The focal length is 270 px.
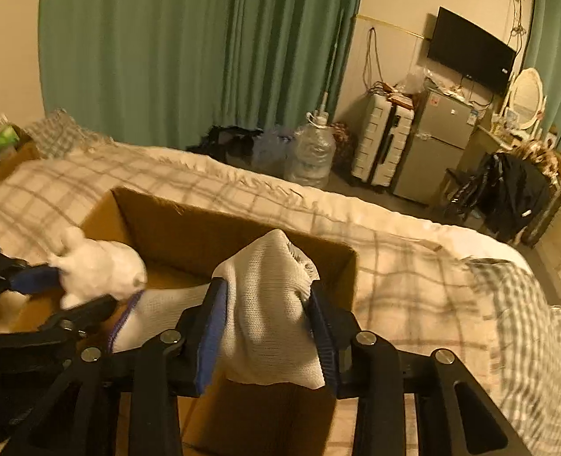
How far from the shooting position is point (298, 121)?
2071 millimetres

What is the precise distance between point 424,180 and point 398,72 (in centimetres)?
80.3

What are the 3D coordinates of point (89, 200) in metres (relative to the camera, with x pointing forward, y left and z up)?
(0.277, 0.239, 0.032)

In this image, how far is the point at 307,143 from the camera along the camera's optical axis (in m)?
1.462

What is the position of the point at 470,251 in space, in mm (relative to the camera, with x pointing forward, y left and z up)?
(494, -422, -57)

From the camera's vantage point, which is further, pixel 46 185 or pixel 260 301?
pixel 46 185

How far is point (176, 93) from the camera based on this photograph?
4.472ft

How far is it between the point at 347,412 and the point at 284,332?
153 mm

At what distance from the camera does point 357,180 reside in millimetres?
1829

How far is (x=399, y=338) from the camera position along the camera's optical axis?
22.0cm

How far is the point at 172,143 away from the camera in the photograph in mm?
1525

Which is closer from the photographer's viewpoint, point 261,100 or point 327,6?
point 327,6

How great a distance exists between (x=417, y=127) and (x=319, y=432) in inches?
69.47

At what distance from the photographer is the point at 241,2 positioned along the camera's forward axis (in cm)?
148.1

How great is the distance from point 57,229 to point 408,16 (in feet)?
7.164

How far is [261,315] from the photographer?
0.377 feet

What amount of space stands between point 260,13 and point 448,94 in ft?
4.778

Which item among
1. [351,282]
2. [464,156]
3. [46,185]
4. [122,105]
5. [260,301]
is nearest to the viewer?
[260,301]

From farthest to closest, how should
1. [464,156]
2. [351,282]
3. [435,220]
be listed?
[464,156] > [435,220] > [351,282]

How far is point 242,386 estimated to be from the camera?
0.658 feet

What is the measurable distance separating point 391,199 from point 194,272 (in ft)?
5.671

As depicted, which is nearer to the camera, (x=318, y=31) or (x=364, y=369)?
(x=364, y=369)

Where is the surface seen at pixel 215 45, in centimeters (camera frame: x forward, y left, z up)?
(159.2, 45.5, 130.5)
